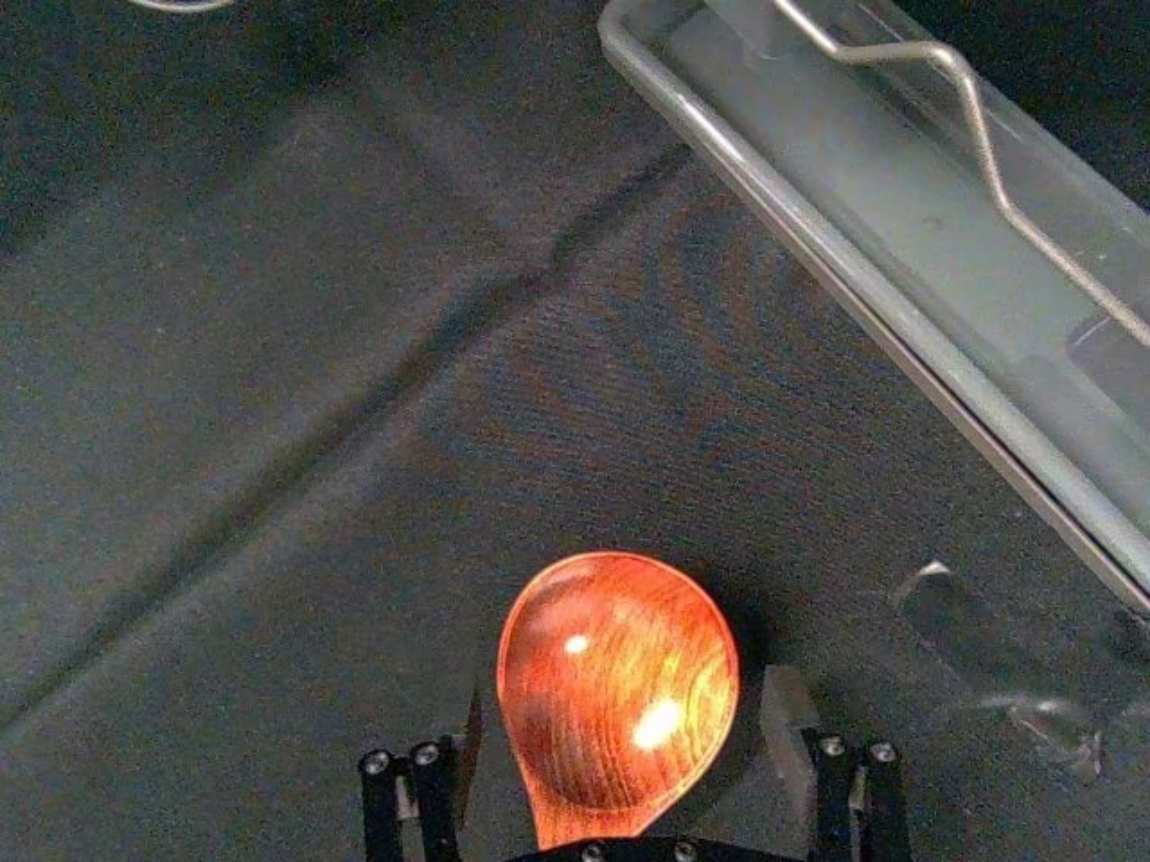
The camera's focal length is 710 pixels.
**is the wooden spoon thinner than 4 in across**
yep

**What's the range from the camera to the wooden spoon?**
7.1 in

